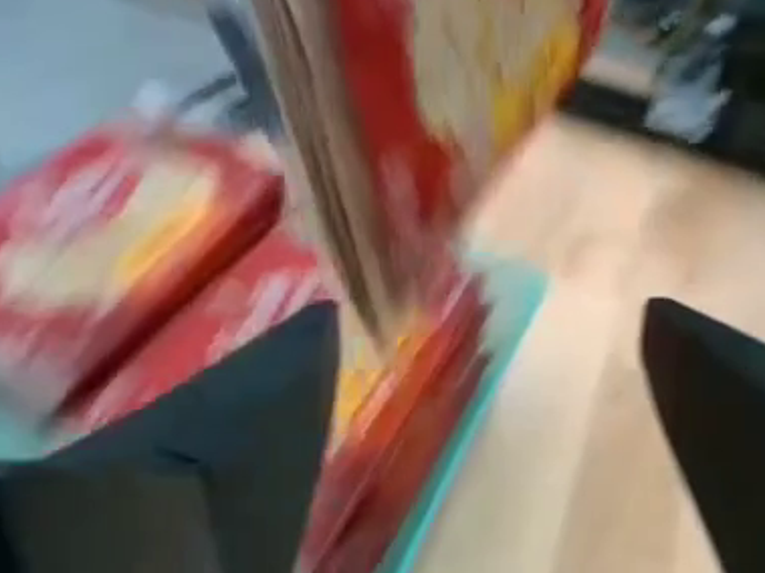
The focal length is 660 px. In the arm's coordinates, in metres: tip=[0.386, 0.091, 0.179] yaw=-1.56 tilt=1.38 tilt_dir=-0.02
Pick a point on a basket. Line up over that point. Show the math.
Basket: at (495, 301)
Where the gripper would land: below the image
Error right in the image ≈ 0.033 m
Error up in the image ≈ 0.157 m
Image right, in the arm's axes = (cos(yaw), sin(yaw)) = (cos(-1.56), sin(-1.56)) = (0.011, -1.000)
Image up, in the arm's axes = (-sin(yaw), cos(yaw)) = (1.000, 0.011)
Move = error right * image right + error up * image up = 0.033 * (0.011, -1.000) + 0.157 * (1.000, 0.011) = (0.157, -0.031) m
New position = tip + move = (0.386, 0.091) + (0.157, -0.031) = (0.543, 0.060) m
Length of the move = sqrt(0.157^2 + (-0.031)^2) = 0.160 m
Lined up before the move (within 0.02 m)? 0.160 >= 0.02, so no
